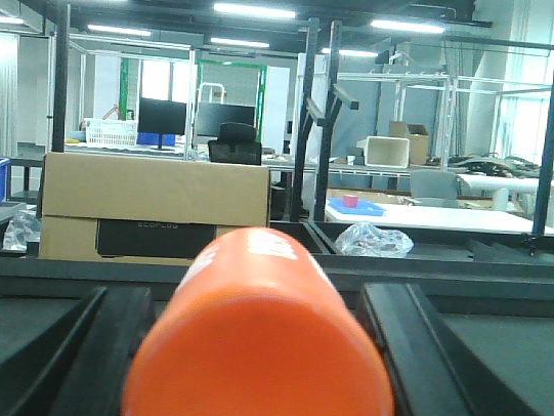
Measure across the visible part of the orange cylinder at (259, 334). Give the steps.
True size ≈ 3.6 cm
Endpoints: (147, 334), (367, 334)
Apparent size = 367 - 147 = 220 px
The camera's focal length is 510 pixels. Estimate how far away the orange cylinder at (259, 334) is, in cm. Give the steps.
Depth = focal length × true size / apparent size = 510 × 3.6 / 220 = 8.3 cm
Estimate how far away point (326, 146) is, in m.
1.871
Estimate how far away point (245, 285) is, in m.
0.085
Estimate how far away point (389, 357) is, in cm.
8.5
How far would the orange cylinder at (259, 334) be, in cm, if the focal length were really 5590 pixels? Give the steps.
Depth = focal length × true size / apparent size = 5590 × 3.6 / 220 = 91.5 cm
